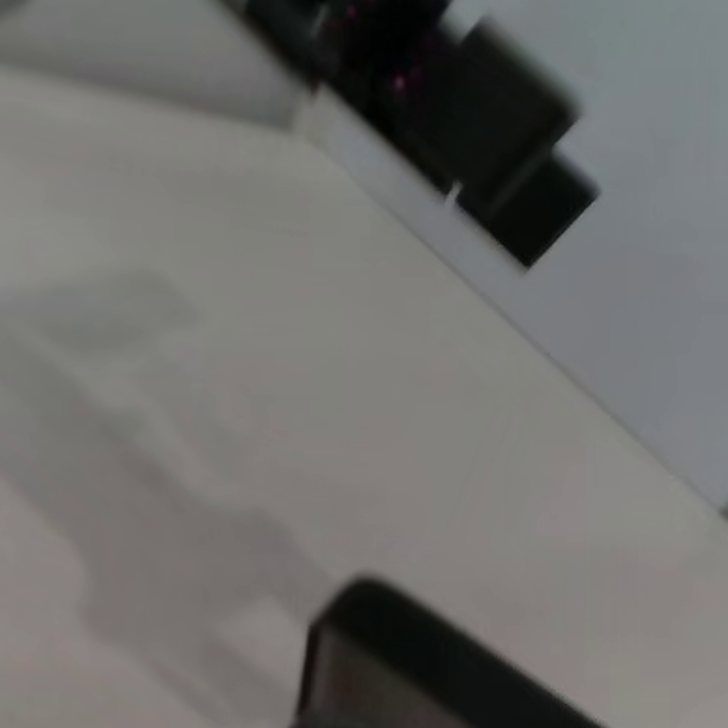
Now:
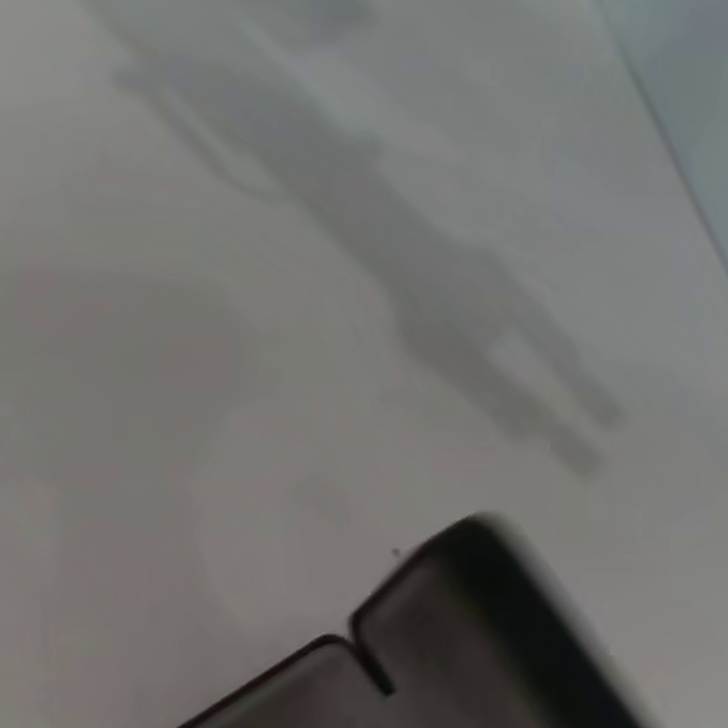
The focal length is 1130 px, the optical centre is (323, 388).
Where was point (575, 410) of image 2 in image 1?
[438, 489]
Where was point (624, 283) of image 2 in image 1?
[447, 371]
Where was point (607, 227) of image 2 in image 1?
[416, 329]
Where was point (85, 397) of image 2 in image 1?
out of view
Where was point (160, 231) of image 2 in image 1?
out of view
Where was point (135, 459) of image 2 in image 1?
[17, 647]
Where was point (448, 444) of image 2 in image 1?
[326, 550]
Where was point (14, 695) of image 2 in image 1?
out of view
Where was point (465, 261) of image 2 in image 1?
[292, 389]
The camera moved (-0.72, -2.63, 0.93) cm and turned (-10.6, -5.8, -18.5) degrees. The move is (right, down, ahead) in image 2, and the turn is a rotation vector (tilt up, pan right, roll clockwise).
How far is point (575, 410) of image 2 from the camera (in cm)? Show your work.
Match in image 1: (438, 489)
Lens distortion: small
With the camera's turn undone = (438, 489) rotated by (10.6, 5.8, 18.5) degrees = (548, 333)
Shift in y = 333 − 410 = -77 px
Pixels from centre = 333 − 388 = -55 px
Depth = (focal length × move down − pixels from centre × move ahead) / shift = (1130 × (-2.63) − (-55) × 0.93) / (-77) = (-2971.9 − (-51.15)) / (-77) = -2920.75 / (-77) = 37.9 cm
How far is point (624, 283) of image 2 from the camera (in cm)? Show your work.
Match in image 1: (447, 371)
Lens distortion: small
With the camera's turn undone = (447, 371) rotated by (10.6, 5.8, 18.5) degrees = (599, 221)
Shift in y = 221 − 283 = -62 px
Pixels from centre = 221 − 388 = -167 px
Depth = (focal length × move down − pixels from centre × move ahead) / shift = (1130 × (-2.63) − (-167) × 0.93) / (-62) = (-2971.9 − (-155.31)) / (-62) = -2816.59 / (-62) = 45.4 cm
